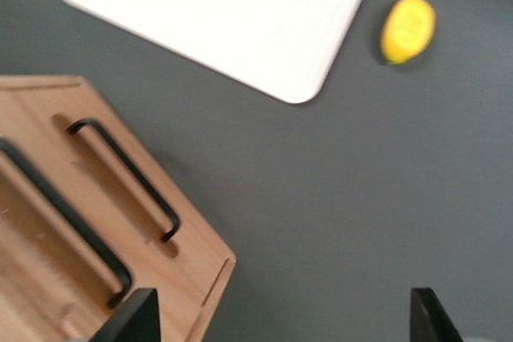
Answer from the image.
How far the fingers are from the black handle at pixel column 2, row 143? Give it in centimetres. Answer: Around 29.4 cm, I'd say.
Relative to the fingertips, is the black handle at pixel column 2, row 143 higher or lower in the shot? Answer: The black handle at pixel column 2, row 143 is higher in the shot.
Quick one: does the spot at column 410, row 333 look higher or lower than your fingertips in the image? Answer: In the image, the spot at column 410, row 333 appears lower than the fingertips.
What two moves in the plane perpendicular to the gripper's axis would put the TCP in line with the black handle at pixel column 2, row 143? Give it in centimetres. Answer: Go 22.9 cm to the left and 3.5 cm up.
